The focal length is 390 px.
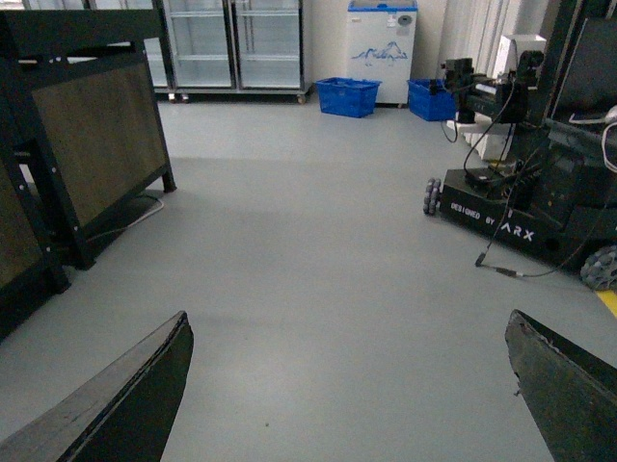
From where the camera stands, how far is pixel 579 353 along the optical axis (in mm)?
78

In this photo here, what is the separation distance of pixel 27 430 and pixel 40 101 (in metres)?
1.226

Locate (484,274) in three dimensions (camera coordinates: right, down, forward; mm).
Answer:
(555, 125, 1211)

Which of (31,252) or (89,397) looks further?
(31,252)

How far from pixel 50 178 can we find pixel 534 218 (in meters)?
1.406

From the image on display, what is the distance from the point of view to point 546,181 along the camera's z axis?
111.9 cm

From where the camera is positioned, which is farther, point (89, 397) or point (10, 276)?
point (10, 276)

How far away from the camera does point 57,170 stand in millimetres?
1074

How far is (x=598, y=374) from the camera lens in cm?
7.3

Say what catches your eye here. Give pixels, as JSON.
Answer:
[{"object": "white freezer", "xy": [381, 49]}]

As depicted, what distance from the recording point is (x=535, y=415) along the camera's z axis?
86 mm

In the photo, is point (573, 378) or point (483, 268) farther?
point (483, 268)

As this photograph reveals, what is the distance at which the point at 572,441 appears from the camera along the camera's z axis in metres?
0.078

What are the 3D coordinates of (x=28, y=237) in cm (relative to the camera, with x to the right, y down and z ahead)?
(-75.3, 0.5, 102.0)

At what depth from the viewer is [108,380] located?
0.241 feet

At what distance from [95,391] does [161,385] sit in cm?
1.4

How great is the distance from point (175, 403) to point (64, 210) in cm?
123.1

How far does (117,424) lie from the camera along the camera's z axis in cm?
6.8
